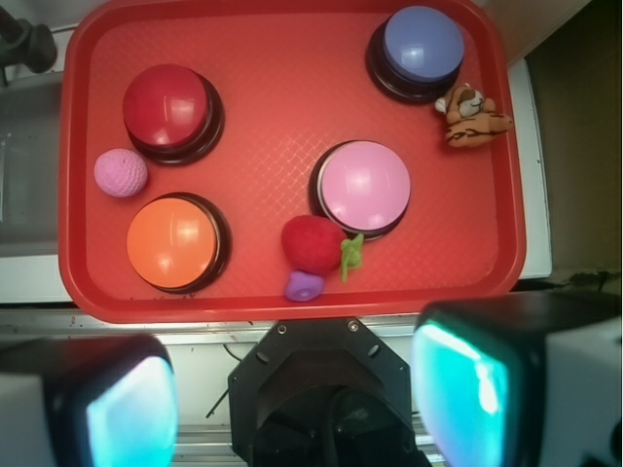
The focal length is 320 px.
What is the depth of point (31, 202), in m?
0.287
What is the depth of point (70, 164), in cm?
26.8
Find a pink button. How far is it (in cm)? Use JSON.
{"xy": [365, 186], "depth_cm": 25.0}
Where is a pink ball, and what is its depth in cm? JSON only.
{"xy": [122, 174], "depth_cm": 24.7}
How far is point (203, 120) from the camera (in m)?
0.255
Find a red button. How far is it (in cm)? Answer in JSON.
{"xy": [166, 106], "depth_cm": 24.7}
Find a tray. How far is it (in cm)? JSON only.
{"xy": [274, 50], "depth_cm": 28.9}
